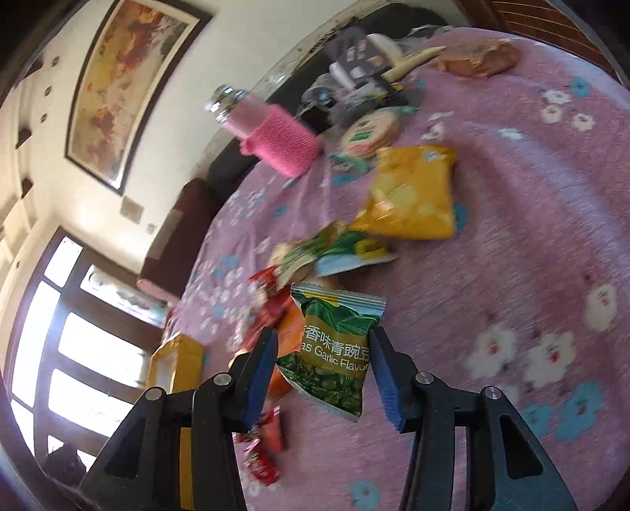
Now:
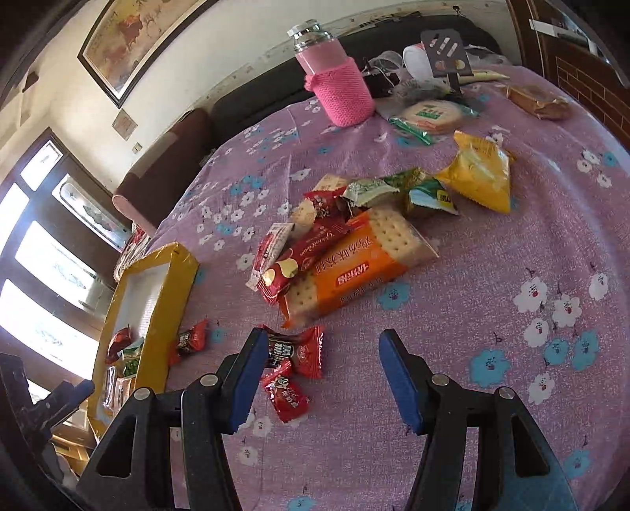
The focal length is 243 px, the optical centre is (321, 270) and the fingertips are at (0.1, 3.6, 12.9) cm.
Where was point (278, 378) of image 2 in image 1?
[250, 453]
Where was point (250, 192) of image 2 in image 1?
[229, 271]
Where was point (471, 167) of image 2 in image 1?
[389, 197]
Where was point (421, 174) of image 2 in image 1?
[334, 230]
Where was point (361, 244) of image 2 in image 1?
[292, 327]
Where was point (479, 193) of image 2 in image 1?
[406, 225]
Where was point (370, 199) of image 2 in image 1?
[289, 278]
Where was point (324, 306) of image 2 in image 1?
[276, 389]
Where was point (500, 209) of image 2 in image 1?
[440, 235]
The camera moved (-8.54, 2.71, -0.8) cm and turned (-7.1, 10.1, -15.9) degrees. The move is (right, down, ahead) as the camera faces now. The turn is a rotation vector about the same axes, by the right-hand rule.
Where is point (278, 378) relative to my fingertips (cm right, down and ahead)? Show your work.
Match in image 1: (250, 453)
Lens distortion: too large to triangulate
Depth by eye ≈ 15.0 cm
Right of the camera ≈ -2.9 cm
Down from the camera ≈ 7.3 cm
Offset = (right, down, depth) - fingertips = (-2.9, 7.3, 15.0) - (0.1, 3.6, 12.9) = (-3.0, 3.7, 2.1) cm
Between the fingers? no
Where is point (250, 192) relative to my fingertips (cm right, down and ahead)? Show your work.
Match in image 1: (229, 271)
Lens distortion: small
With the camera's turn undone = (229, 271) rotated by (7.1, -10.1, 15.9) degrees = (183, 205)
Disparity in x = 183 - 250 = -67 px
Pixels from centre = 183 - 321 = -138 px
Depth = (focal length * move right - pixels from centre * move ahead) / disparity = (243 * (-8.54) - (-138) * (-0.8)) / (-67) = (-2075.22 - 110.4) / (-67) = -2185.62 / (-67) = 32.6 cm
Right of the camera ≈ -10.3 cm
Down from the camera ≈ -11.3 cm
Offset = (right, down, depth) - fingertips = (-10.3, -11.3, 32.6) - (0.1, 3.6, 12.9) = (-10.4, -14.9, 19.7) cm
Between the fingers? no
